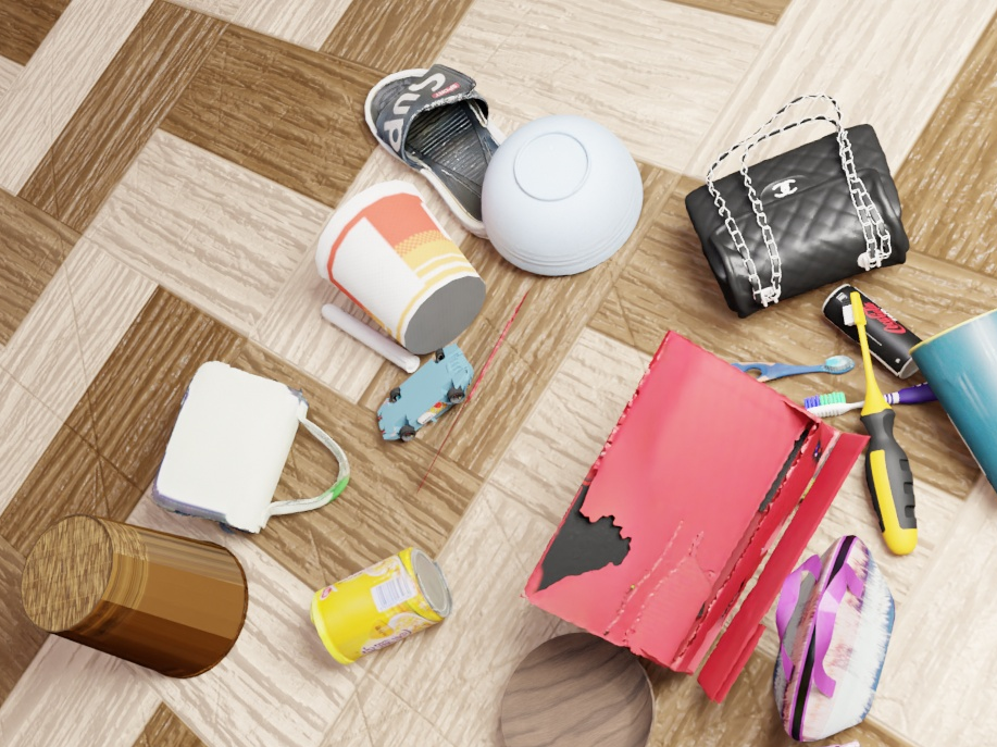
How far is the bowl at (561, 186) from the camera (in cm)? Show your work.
Endpoints: (481, 195), (643, 195)
Physical size ≈ 14.5 cm
Size in pixels = 643 − 481 = 162 px
Focal length ≈ 1000 px
Depth = focal length × physical size ÷ size in pixels = 1000 × 14.5 ÷ 162 = 89.5 cm
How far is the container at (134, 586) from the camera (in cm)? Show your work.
Endpoints: (27, 554), (243, 628)
Physical size ≈ 20.4 cm
Size in pixels = √((243 − 27)² + (628 − 554)²) = 228 px
Depth = focal length × physical size ÷ size in pixels = 1000 × 20.4 ÷ 228 = 89.5 cm
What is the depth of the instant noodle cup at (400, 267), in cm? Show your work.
Endpoints: (339, 205), (463, 331)
Physical size ≈ 16.5 cm
Size in pixels = √((463 − 339)² + (331 − 205)²) = 177 px
Depth = focal length × physical size ÷ size in pixels = 1000 × 16.5 ÷ 177 = 93.2 cm
